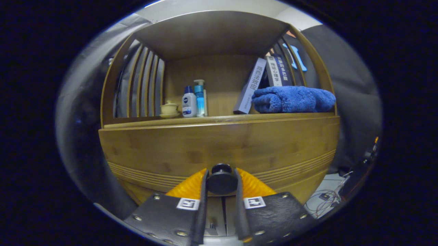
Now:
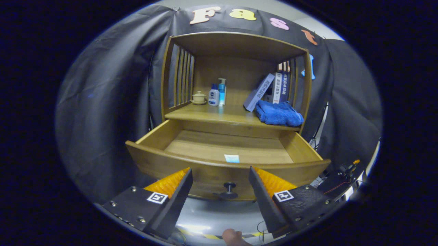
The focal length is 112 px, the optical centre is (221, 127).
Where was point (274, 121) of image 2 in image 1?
[301, 103]
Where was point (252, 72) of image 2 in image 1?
[236, 69]
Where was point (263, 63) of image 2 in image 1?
[248, 57]
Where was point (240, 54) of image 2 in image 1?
[217, 49]
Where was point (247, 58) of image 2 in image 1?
[227, 55]
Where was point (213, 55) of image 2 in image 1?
[185, 57]
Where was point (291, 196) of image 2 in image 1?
on the gripper
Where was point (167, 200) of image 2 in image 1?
on the gripper
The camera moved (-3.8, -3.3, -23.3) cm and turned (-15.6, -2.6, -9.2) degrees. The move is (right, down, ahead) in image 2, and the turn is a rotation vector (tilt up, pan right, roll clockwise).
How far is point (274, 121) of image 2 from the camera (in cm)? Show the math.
Match in image 1: (301, 103)
Lens distortion: too large to triangulate
Estimated depth ≈ 35.8 cm
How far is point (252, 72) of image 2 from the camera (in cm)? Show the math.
Match in image 1: (236, 69)
Lens distortion: too large to triangulate
Estimated depth ≈ 60.3 cm
